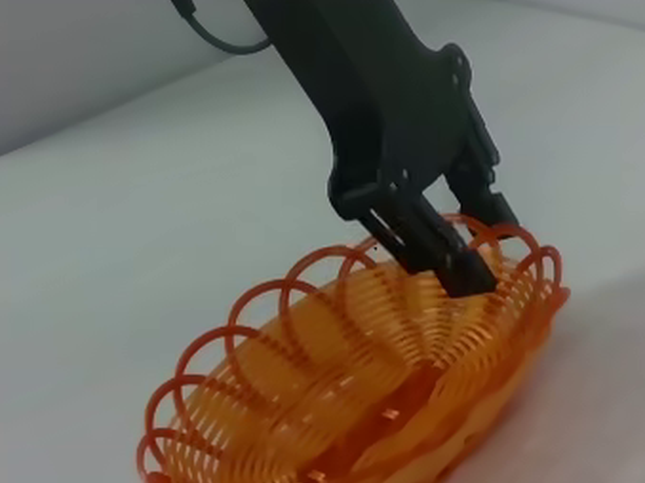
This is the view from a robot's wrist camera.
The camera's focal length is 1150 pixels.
- i need the depth for the basket at 332,417
- around 455mm
- Camera-to-spot at 446,352 range?
- around 468mm
- From the camera, how far is the spot at 290,445?
- around 445mm
- I want to know how far the spot at 604,474 is from the camera.
- around 402mm
- Please tell me the depth of the spot at 326,236 as seen from the camera.
- around 624mm
- How much distance separates the camera from the spot at 444,107?
- around 433mm
